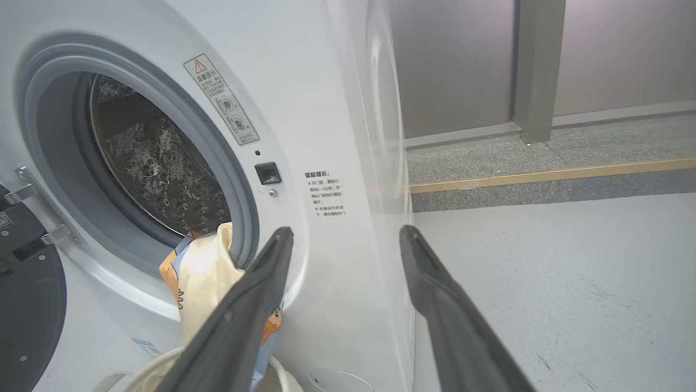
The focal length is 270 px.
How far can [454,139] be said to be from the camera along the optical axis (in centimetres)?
112.2

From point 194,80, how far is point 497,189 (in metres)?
0.928

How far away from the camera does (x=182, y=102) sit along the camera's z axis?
248mm

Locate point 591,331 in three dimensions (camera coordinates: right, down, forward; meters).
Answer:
(0.490, 0.270, 0.513)

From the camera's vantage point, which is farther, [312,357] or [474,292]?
[474,292]

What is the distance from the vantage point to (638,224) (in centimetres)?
71.0

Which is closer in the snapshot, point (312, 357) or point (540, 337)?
point (312, 357)

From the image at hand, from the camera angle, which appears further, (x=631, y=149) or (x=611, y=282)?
(x=631, y=149)

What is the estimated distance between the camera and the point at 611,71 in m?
0.907

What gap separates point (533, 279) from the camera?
0.647 meters

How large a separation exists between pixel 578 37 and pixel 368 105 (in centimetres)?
109.0

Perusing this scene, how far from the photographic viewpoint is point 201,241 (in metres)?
0.409

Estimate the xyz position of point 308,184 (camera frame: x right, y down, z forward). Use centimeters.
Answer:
(-3.5, -1.0, 24.6)

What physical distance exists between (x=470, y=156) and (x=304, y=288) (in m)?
0.916

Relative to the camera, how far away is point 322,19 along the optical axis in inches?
7.04

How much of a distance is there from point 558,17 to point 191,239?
3.941 ft

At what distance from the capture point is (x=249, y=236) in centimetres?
32.5

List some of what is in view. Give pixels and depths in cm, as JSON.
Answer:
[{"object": "raised kerb", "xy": [544, 176], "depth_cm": 84.2}]
